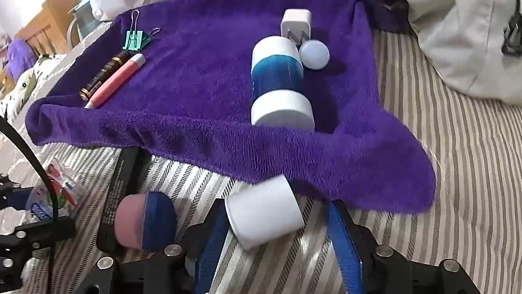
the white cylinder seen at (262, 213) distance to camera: 10 cm.
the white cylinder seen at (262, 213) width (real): 3 cm.
